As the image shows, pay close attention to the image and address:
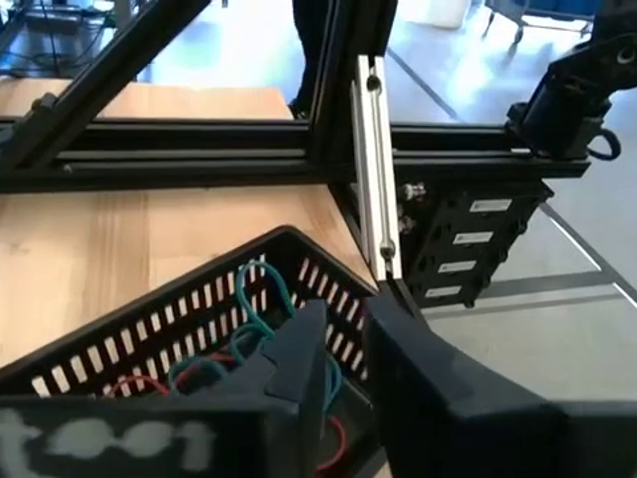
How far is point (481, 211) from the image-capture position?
0.43 m

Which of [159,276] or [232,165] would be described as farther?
[232,165]

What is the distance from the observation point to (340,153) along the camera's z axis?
13.51 inches

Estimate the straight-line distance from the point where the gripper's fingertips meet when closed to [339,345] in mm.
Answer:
119

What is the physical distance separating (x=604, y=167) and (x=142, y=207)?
108.01 inches

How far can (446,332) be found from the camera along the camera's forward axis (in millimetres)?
1331

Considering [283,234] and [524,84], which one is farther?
[524,84]

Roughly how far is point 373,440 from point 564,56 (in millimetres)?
363

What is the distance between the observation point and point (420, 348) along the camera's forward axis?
77 mm

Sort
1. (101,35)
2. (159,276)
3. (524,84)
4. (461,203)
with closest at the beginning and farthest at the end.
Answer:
(159,276), (461,203), (101,35), (524,84)

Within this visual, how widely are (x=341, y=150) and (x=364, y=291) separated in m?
0.17

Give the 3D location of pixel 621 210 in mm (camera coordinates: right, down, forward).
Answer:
(1456, -136, 2080)

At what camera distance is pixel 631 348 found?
4.609ft

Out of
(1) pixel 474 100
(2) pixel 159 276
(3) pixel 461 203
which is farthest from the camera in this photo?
(1) pixel 474 100

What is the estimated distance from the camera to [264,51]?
2868mm

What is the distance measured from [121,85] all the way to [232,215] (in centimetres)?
11.2

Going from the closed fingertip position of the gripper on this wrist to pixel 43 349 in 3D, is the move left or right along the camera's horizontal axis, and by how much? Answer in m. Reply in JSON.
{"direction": "left", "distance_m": 0.110}

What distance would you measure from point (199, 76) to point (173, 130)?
2.25 meters

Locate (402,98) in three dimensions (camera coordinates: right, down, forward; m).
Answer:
(0.518, -0.862, 2.668)

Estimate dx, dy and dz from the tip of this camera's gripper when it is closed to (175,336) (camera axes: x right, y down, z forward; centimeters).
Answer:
(-7.4, 2.5, 8.9)

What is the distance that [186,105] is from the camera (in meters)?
0.43

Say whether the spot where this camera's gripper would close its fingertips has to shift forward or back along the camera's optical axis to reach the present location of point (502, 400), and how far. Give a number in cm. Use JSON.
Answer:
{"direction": "back", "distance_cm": 5.0}

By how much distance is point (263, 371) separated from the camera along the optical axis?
0.07 metres

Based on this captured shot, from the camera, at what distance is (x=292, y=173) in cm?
35.2

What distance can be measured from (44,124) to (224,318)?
0.592ft

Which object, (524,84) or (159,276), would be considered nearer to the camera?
(159,276)

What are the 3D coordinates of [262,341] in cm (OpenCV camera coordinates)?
(-2.9, 5.3, 22.1)
